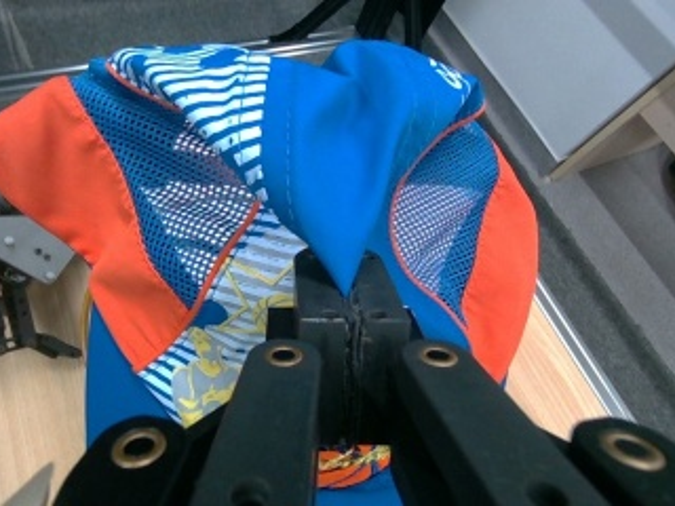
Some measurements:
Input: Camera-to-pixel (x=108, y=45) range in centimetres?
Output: About 128.8 centimetres
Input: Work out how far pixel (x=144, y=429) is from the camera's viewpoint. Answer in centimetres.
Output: About 5.7 centimetres
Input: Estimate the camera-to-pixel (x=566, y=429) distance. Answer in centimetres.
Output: About 50.0 centimetres
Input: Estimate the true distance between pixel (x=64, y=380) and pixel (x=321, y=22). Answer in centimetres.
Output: About 132.5 centimetres
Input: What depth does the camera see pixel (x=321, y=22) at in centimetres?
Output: About 139.9 centimetres
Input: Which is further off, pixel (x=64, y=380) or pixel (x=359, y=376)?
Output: Pixel (x=64, y=380)
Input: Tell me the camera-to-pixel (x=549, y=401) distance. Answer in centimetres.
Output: About 50.8 centimetres
